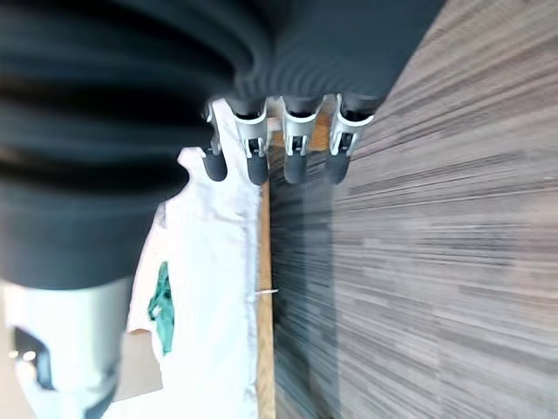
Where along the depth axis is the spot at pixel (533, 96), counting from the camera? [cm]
53.3 cm
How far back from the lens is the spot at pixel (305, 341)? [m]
1.223 m
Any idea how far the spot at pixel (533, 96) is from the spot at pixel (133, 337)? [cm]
144.9 cm
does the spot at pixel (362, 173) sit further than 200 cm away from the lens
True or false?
false
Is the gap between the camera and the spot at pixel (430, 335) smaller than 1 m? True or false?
true
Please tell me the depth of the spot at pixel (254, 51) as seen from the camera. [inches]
2.6 in
